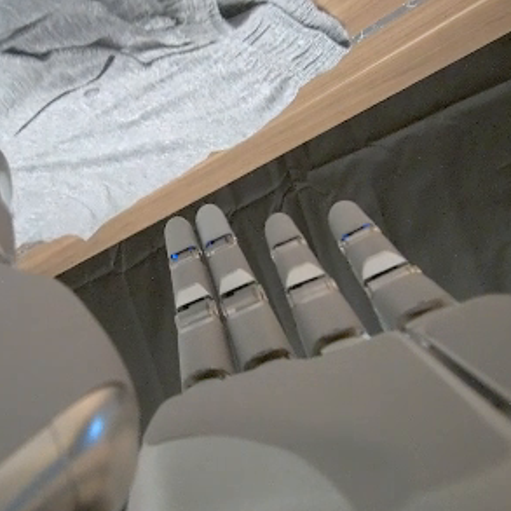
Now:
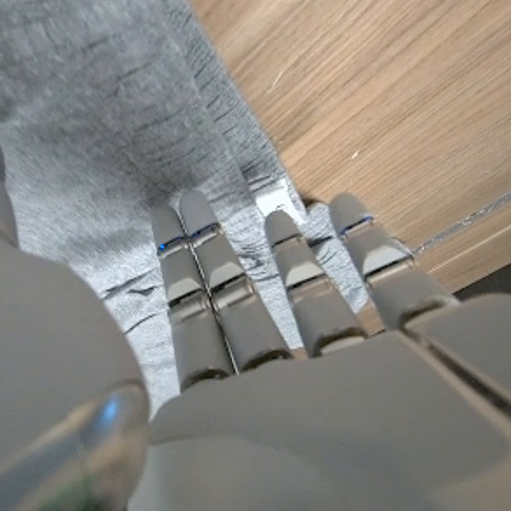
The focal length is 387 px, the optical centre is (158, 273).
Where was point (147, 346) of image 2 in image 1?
[57, 138]
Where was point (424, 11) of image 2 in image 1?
out of view
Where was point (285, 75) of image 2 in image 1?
out of view
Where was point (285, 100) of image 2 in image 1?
out of view
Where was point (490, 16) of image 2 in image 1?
out of view
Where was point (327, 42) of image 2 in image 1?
out of view
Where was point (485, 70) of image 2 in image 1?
out of view
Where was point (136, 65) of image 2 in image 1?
out of view
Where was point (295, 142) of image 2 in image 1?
out of view
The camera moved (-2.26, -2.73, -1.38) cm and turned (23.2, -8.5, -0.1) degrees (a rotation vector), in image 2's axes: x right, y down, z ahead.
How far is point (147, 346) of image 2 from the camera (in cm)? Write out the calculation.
Match in image 1: (57, 138)
Lens distortion: small, but non-square pixels can throw off triangulation
Estimated depth ≈ 34.8 cm
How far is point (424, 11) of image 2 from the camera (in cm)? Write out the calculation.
Match in image 1: out of view, so can't triangulate
Estimated depth ≈ 17.3 cm
